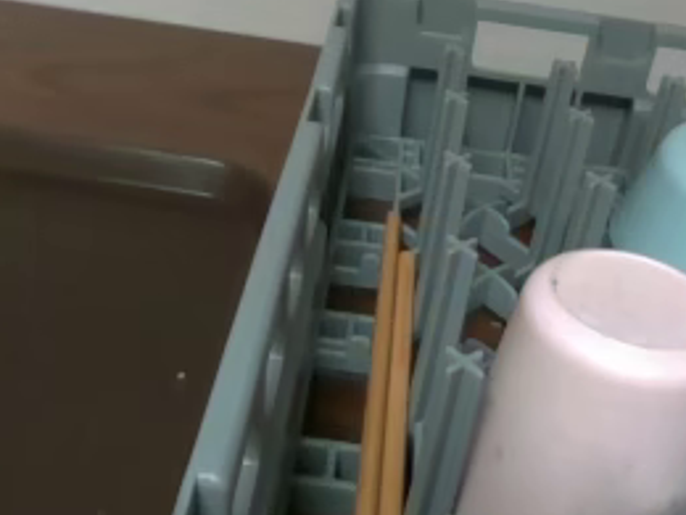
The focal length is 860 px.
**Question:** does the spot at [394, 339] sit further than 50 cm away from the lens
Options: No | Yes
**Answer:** No

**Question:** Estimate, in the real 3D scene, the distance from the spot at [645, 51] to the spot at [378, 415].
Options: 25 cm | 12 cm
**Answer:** 25 cm

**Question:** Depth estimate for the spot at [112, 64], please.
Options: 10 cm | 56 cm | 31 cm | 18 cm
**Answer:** 56 cm

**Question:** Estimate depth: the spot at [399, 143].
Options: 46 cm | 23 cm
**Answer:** 46 cm

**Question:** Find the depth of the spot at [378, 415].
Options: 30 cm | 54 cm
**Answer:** 30 cm

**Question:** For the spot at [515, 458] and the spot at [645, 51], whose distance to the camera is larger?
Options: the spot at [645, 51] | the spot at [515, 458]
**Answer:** the spot at [645, 51]

